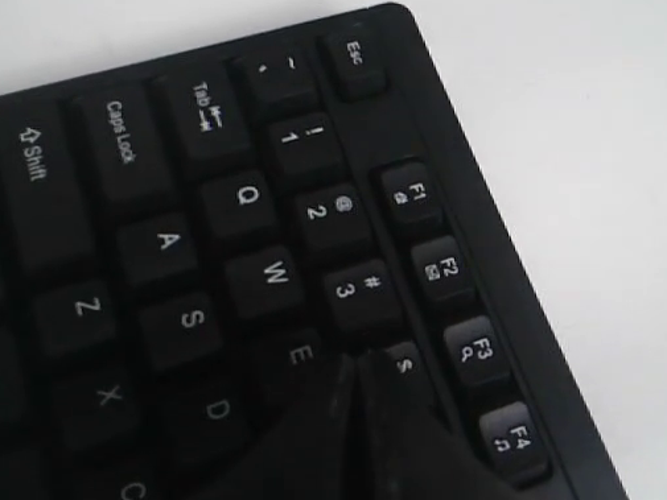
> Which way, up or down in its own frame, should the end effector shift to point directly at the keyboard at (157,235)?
up
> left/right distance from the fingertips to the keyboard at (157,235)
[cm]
left: 4.2 centimetres
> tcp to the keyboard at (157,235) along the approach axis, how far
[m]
0.032 metres
